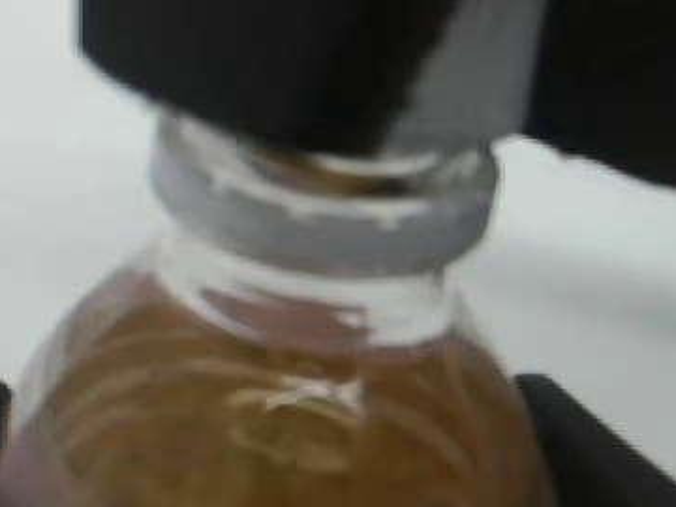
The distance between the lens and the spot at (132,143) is 0.482 m.
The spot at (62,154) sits 0.462 m from the camera.
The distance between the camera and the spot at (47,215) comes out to 0.412 m.
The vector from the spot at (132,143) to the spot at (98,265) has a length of 0.116 m.
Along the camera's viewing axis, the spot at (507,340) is 0.385 m out.
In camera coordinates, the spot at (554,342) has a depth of 0.389 m.
